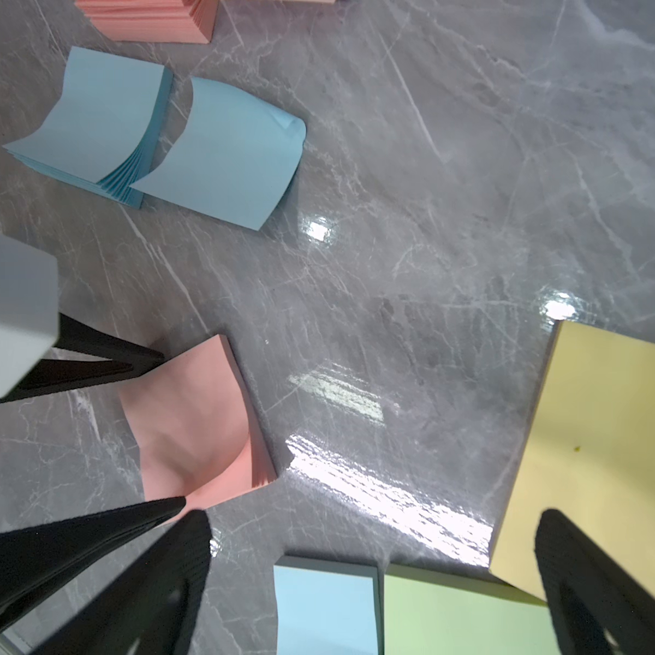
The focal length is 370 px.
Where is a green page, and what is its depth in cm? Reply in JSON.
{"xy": [448, 615], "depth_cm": 15.7}
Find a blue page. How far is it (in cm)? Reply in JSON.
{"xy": [226, 169], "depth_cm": 19.4}
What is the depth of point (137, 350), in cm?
19.5
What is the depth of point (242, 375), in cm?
19.8
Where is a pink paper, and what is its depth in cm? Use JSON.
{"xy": [186, 403], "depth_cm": 20.8}
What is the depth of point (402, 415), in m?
0.17
